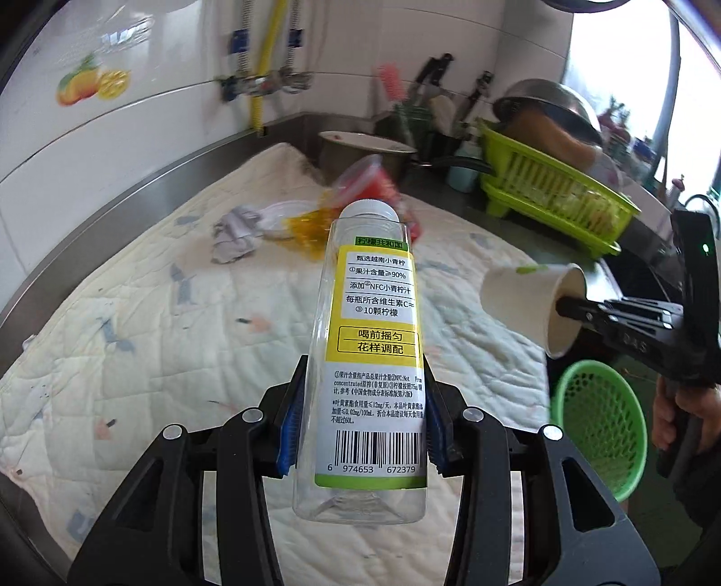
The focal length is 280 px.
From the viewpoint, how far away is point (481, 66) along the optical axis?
0.525m

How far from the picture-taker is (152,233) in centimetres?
27.5

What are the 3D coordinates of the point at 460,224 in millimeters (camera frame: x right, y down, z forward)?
(174, -120, 463)

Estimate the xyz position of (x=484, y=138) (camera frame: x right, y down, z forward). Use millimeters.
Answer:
(259, -326, 484)

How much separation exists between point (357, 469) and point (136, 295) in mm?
337

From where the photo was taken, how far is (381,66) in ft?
1.516

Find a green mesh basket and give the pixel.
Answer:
(600, 424)

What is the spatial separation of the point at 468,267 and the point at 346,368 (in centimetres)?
33.2

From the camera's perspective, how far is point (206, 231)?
35.9 centimetres

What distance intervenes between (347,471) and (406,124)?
26.59 inches

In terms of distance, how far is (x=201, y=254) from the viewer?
0.328 metres

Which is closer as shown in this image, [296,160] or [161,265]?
[161,265]

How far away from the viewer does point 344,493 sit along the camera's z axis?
0.225 feet

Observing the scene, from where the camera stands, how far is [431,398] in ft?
0.286

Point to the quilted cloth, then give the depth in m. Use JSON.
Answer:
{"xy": [158, 315], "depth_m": 0.250}

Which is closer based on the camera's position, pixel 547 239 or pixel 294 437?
pixel 294 437

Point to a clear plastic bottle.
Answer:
[370,324]

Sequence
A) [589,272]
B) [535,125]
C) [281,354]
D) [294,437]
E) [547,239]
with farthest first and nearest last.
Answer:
[547,239] > [589,272] > [535,125] > [281,354] > [294,437]

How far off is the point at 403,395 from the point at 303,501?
48 mm

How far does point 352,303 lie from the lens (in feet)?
0.343
